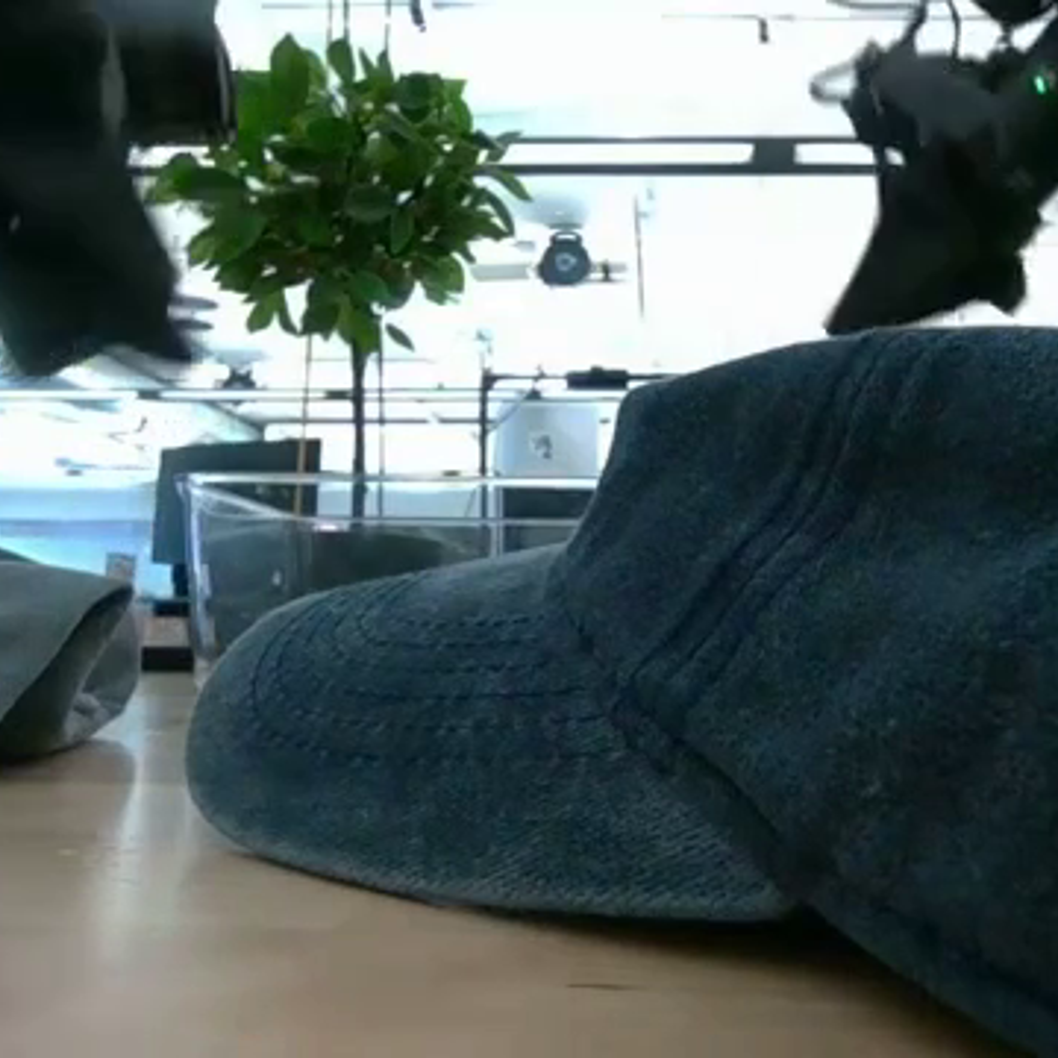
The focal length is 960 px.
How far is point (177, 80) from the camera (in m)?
0.329
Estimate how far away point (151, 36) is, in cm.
31.3
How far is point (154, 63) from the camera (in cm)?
32.1
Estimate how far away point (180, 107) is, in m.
0.338
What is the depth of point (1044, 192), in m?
0.430
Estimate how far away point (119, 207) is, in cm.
26.3
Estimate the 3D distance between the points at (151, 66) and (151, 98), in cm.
1.2
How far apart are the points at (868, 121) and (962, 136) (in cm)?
12.9
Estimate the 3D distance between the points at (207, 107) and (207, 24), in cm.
3.4
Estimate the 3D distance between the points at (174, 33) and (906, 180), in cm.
28.4
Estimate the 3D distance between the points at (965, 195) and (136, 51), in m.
0.313
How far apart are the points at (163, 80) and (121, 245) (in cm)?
10.4
